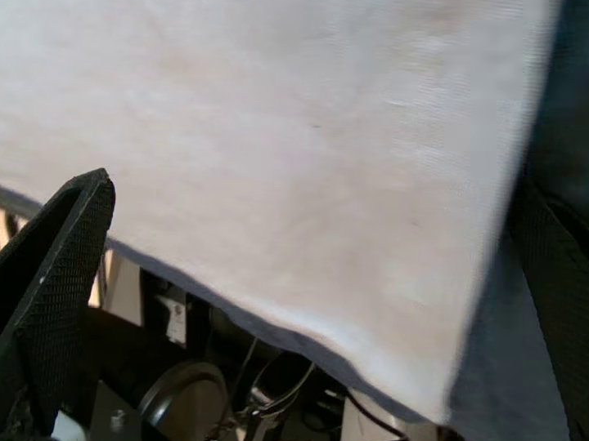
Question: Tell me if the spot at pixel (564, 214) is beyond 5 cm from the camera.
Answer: yes

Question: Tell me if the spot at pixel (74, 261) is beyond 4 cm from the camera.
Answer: yes

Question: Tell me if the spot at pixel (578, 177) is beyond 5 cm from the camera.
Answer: yes

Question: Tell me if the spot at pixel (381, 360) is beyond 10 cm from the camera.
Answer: yes

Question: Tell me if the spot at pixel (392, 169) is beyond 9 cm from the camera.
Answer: yes

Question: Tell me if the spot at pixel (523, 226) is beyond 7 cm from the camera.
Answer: yes

